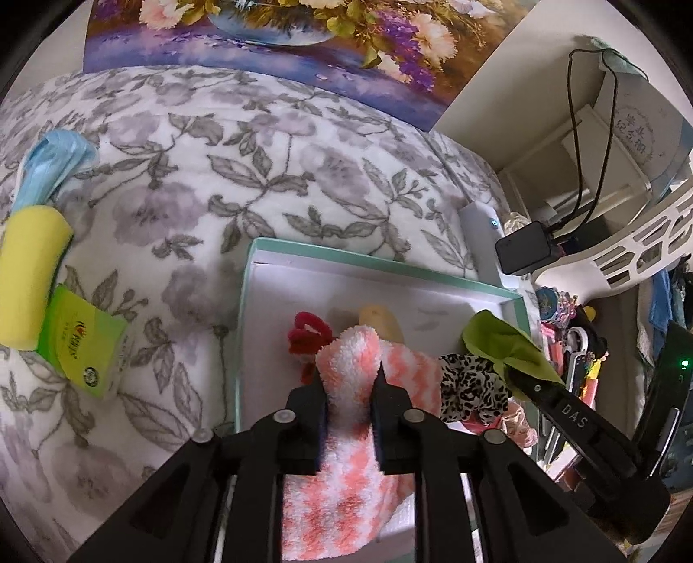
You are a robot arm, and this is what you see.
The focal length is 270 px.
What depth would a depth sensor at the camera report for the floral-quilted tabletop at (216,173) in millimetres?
approximately 179 millimetres

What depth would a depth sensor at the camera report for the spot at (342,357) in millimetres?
approximately 96 millimetres

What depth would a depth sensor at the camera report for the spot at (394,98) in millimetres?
approximately 295 millimetres

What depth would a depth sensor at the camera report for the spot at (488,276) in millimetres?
approximately 269 millimetres

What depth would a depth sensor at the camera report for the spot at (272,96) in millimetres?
approximately 235 millimetres

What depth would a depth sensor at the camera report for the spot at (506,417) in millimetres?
approximately 205 millimetres

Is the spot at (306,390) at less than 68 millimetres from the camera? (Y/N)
N

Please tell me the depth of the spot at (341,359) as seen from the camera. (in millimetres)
approximately 95 millimetres

